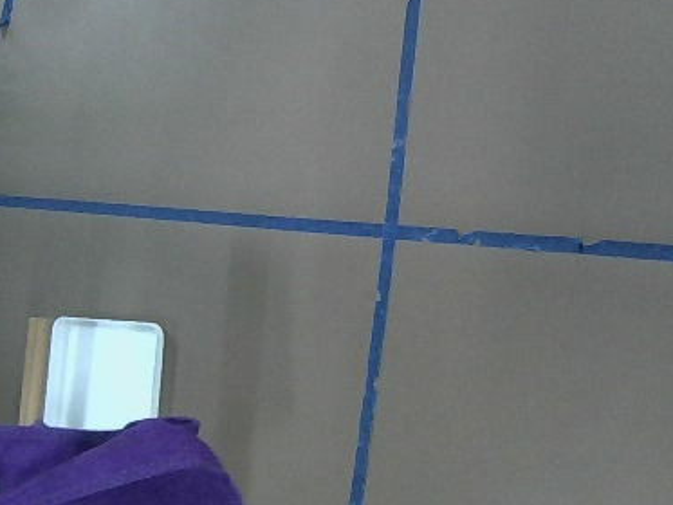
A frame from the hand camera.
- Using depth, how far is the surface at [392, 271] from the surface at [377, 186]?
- about 0.061 meters
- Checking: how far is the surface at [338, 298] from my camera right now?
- about 0.584 meters
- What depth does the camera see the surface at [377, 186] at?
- about 0.579 meters
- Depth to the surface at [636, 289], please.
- about 0.496 meters
